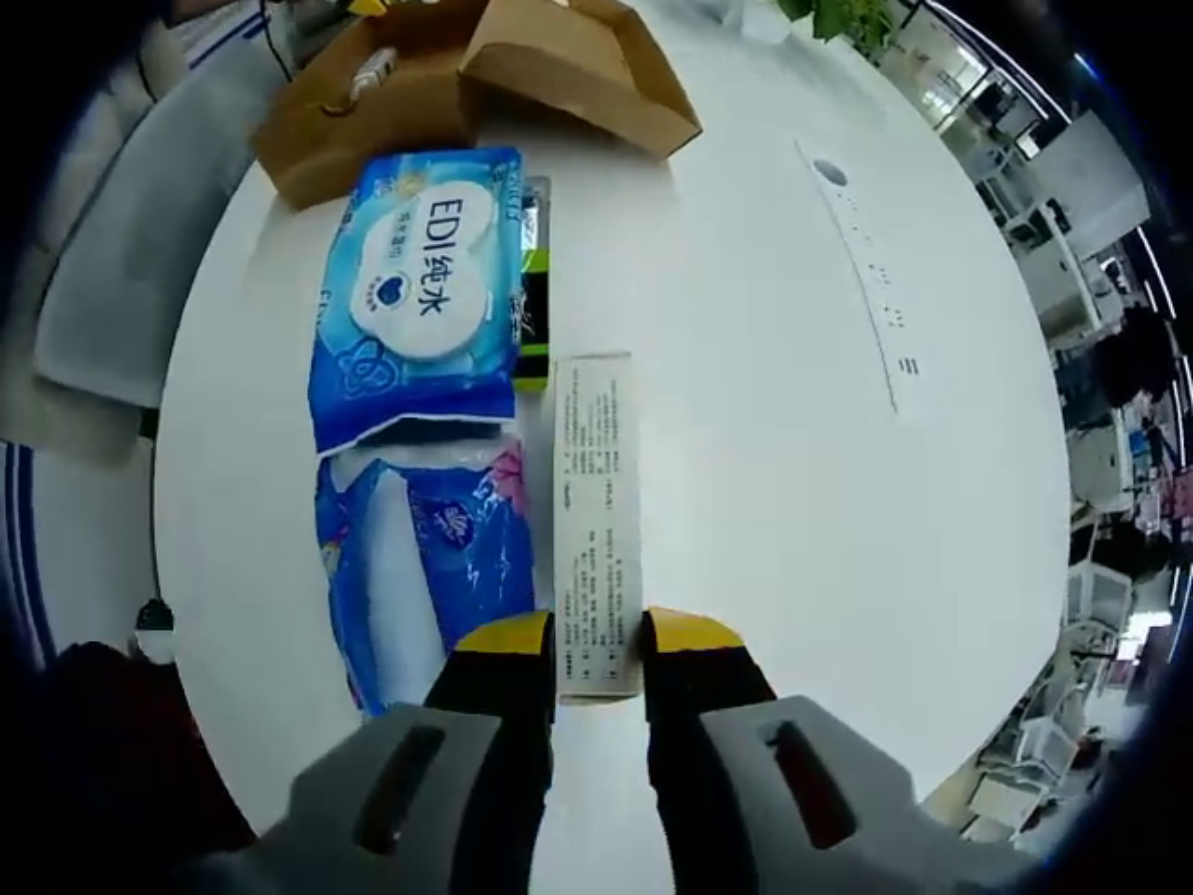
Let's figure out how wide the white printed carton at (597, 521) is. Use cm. It measures about 2.6cm.
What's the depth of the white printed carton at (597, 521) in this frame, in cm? It's roughly 11.9cm from the lens.
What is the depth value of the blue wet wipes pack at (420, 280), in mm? Depth: 163mm.
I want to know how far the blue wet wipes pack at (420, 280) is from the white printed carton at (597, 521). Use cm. Estimated: 13.9cm.
